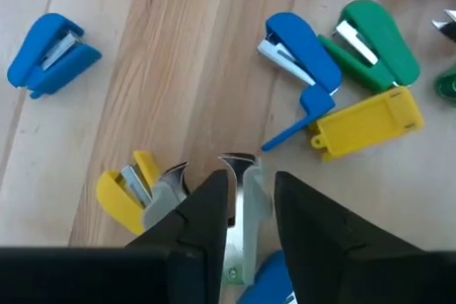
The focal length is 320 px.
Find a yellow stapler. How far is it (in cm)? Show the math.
Pixel: (380, 118)
Edge pixels: (357, 104), (372, 144)
Span in the image = √((372 - 357)² + (144 - 104)²) = 43 px
True span ≈ 1.5 cm
Depth = focal length · true span / span in the image = 320 · 1.5 / 43 = 11.2 cm
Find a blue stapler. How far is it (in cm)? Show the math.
Pixel: (55, 57)
Edge pixels: (10, 83), (82, 28)
Span in the image = √((82 - 10)² + (83 - 28)²) = 91 px
True span ≈ 4.1 cm
Depth = focal length · true span / span in the image = 320 · 4.1 / 91 = 14.4 cm
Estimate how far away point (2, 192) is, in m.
0.160
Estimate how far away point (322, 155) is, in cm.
13.4
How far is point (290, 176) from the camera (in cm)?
9.9
